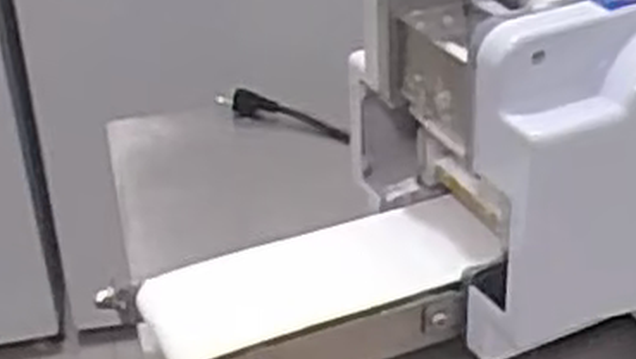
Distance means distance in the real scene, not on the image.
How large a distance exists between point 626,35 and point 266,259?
31.4 centimetres

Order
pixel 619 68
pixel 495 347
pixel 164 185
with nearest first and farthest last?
pixel 619 68 → pixel 495 347 → pixel 164 185

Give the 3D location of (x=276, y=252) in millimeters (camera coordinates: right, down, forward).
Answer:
(-32, 56, 849)

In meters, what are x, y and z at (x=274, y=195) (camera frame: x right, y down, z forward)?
(-0.040, 0.015, 1.040)

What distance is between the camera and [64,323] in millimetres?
2020

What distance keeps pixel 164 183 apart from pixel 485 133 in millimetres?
447

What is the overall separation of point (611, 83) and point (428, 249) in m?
0.209

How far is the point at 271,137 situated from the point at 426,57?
369 mm

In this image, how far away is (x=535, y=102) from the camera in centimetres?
73.3

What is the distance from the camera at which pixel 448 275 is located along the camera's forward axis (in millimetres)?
830

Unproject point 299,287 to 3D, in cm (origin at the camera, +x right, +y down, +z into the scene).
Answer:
(-1.5, 8.3, 85.7)

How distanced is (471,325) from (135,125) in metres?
0.485

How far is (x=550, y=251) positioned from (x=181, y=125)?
0.503 meters

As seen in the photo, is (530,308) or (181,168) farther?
(181,168)

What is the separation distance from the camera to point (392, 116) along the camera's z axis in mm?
916

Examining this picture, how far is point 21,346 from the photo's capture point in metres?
2.040

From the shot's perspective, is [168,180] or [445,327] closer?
[445,327]

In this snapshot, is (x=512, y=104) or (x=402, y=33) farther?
(x=402, y=33)

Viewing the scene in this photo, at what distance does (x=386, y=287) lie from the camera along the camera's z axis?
83.4cm

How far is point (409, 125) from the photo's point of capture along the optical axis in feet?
3.008

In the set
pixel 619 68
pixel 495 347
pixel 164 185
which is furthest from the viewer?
pixel 164 185

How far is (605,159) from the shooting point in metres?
0.727

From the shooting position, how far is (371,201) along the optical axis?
3.021 ft
